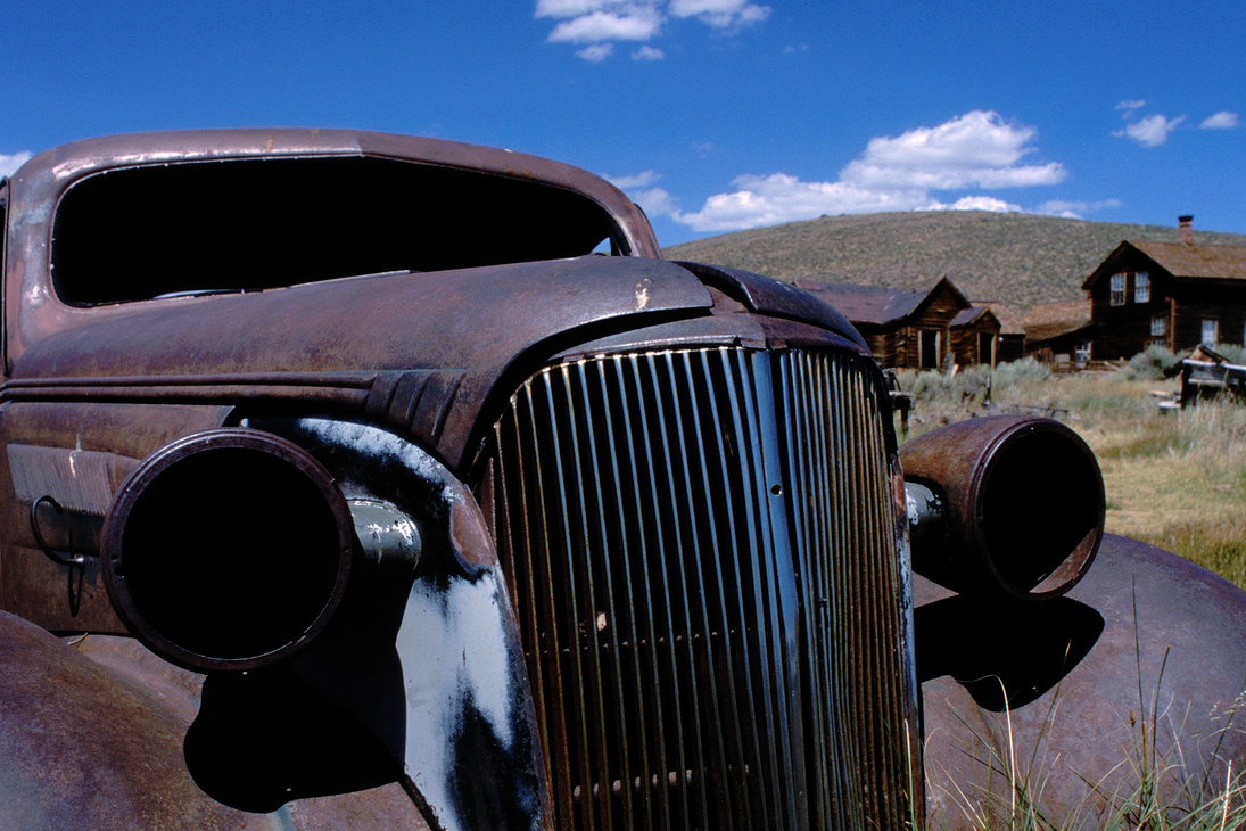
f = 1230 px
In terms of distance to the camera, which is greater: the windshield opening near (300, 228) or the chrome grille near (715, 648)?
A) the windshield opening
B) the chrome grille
A) the windshield opening
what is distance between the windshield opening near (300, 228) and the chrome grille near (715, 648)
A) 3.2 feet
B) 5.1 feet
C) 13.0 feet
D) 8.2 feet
A) 3.2 feet
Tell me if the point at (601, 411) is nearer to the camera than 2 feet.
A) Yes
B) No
B) No
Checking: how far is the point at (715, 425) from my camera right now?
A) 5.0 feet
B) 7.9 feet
A) 5.0 feet
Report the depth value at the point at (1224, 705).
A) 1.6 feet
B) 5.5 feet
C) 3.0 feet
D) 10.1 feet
B) 5.5 feet
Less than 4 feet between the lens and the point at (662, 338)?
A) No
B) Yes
A) No
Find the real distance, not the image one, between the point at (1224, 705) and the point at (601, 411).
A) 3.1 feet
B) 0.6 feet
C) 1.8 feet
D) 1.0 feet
A) 3.1 feet
